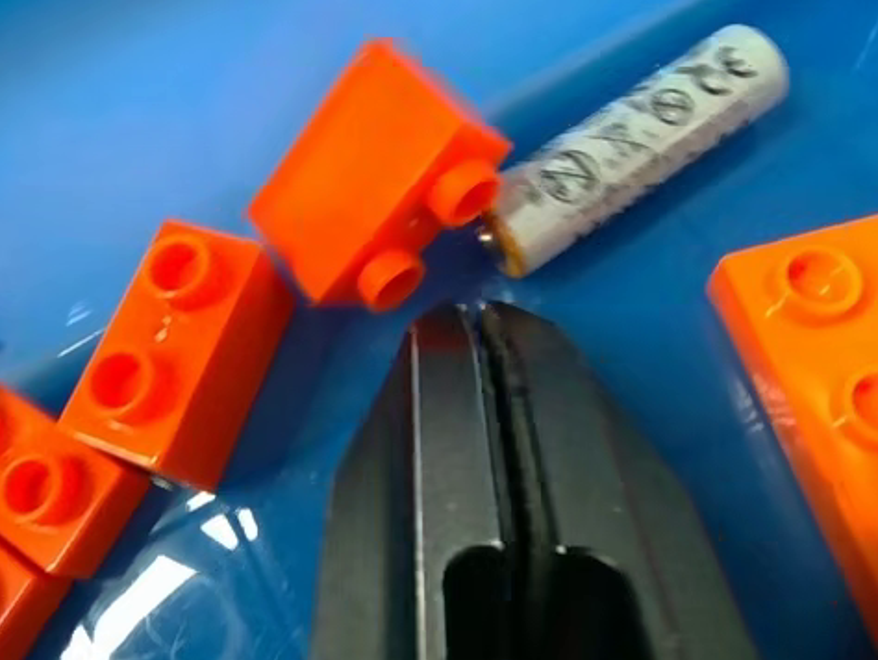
Input: What's the actual width across the battery at pixel (727,80)? Give it in meters.
Output: About 0.014 m
Input: How wide is the long orange block at pixel (393,164) from the gripper's point of view? Give it in meters.
Output: About 0.033 m
Input: If I drew a straight line from the battery at pixel (727,80) to the long orange block at pixel (393,164), how long would it be? Give it in meters.
Output: About 0.052 m
Input: How far is the battery at pixel (727,80) from me, looking through this camera? Give it in meters.
Output: About 0.107 m
